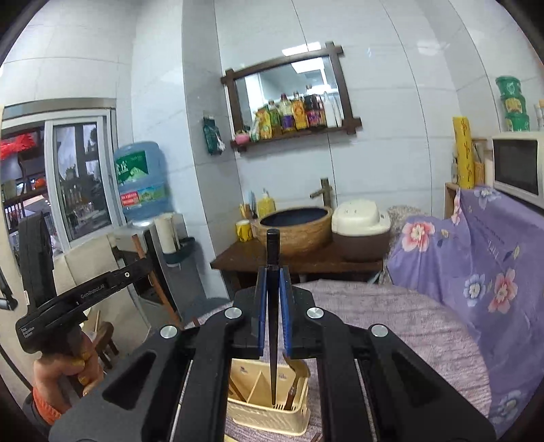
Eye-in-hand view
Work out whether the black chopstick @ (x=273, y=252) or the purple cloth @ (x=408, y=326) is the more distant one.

purple cloth

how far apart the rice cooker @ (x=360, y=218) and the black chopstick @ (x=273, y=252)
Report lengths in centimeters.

62.5

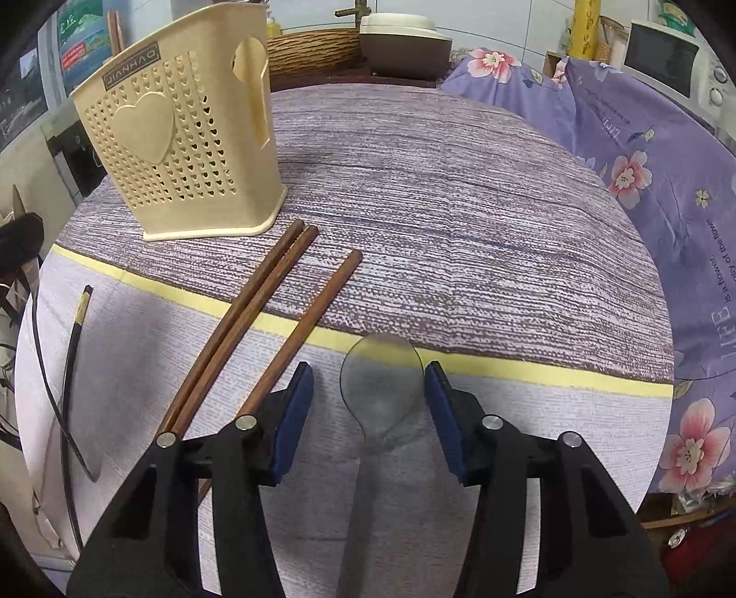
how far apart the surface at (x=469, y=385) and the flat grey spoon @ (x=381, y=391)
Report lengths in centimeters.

4.1

